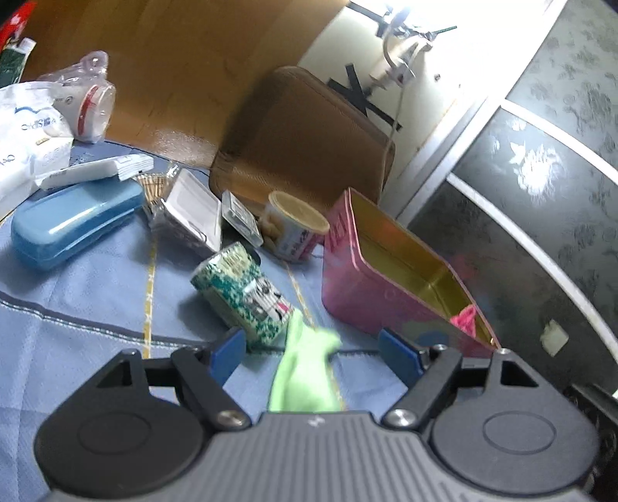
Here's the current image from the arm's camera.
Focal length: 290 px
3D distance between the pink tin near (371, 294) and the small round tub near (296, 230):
10.9 cm
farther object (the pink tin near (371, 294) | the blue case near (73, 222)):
the pink tin
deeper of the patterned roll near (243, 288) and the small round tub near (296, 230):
the small round tub
